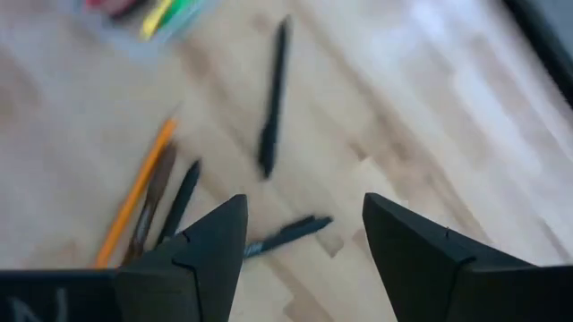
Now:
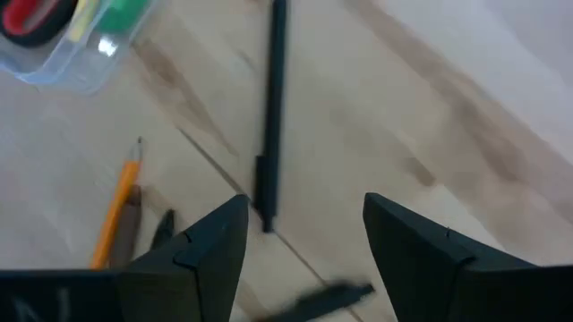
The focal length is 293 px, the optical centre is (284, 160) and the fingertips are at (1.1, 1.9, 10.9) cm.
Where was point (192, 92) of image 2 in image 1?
[220, 78]
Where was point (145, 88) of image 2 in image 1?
[187, 70]
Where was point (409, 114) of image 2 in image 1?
[352, 115]
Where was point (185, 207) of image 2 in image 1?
[208, 157]
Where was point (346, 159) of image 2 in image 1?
[316, 137]
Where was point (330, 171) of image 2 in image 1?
[307, 143]
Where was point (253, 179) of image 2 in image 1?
[260, 141]
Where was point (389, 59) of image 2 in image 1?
[341, 80]
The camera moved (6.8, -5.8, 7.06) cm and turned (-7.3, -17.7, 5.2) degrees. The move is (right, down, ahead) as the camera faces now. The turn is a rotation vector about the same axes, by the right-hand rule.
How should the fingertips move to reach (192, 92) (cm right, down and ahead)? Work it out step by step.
In image 1: (220, 78)
Lens distortion: small
Corrected for the turn = (220, 78) rotated by (7.3, 17.7, -5.2) degrees = (302, 41)
Disparity in x = 302 - 192 = 110 px
Pixels from centre = 302 - 284 = 18 px
Depth = (focal length · move right - pixels from centre · move ahead) / disparity = (293 · 6.8 - 18 · 7.06) / 110 = (1992.4 - 127.08) / 110 = 1865.32 / 110 = 17.0 cm
Right of the camera = (x - centre x) · depth / focal length = (192 - 284) · 17.0 / 293 = -5.3 cm
Down from the camera = (y - centre y) · depth / focal length = (92 - 160) · 17.0 / 293 = -3.9 cm
Offset = (right, down, depth) - fingertips = (-5.3, -3.9, 17.0) - (1.1, 1.9, 10.9) = (-6.4, -5.8, 6.1) cm
Between the fingers? no
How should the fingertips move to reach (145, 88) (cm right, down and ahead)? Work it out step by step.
In image 1: (187, 70)
Lens distortion: small
Corrected for the turn = (187, 70) rotated by (7.3, 17.7, -5.2) degrees = (269, 39)
Disparity in x = 269 - 145 = 124 px
Pixels from centre = 269 - 284 = -15 px
Depth = (focal length · move right - pixels from centre · move ahead) / disparity = (293 · 6.8 - (-15) · 7.06) / 124 = (1992.4 - (-105.9)) / 124 = 2098.3 / 124 = 16.9 cm
Right of the camera = (x - centre x) · depth / focal length = (145 - 284) · 16.9 / 293 = -8.0 cm
Down from the camera = (y - centre y) · depth / focal length = (88 - 160) · 16.9 / 293 = -4.2 cm
Offset = (right, down, depth) - fingertips = (-8.0, -4.2, 16.9) - (1.1, 1.9, 10.9) = (-9.1, -6.1, 6.0) cm
Between the fingers? no
